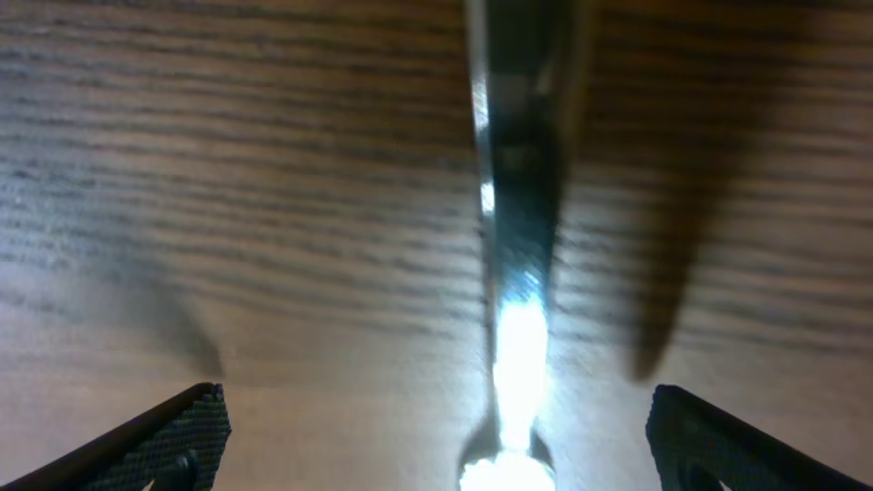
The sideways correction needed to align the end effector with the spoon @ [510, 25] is 1.1 cm to the right.
